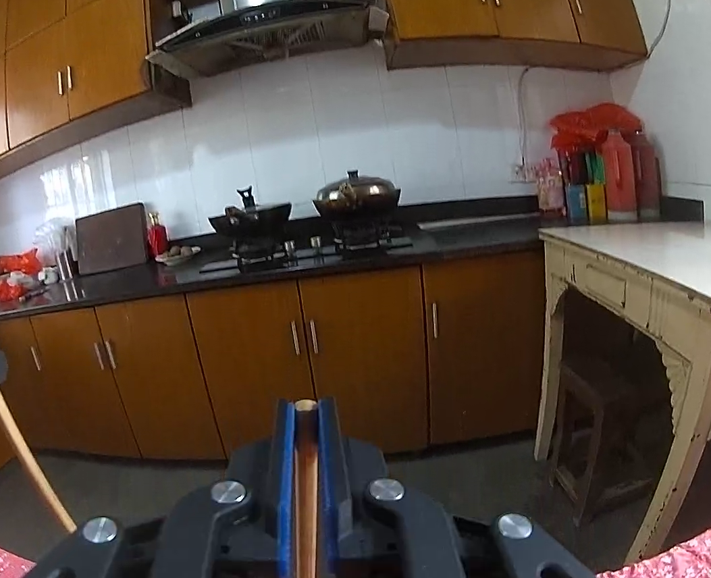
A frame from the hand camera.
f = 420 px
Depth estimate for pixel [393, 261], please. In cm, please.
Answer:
122.0 cm.
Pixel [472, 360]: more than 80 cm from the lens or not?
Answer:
Yes.
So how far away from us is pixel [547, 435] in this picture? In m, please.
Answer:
1.255 m.
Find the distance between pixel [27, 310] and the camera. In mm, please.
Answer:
Around 1259 mm.
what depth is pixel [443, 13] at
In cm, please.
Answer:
Pixel [443, 13] sits about 120.2 cm away.
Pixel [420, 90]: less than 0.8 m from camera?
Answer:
No.
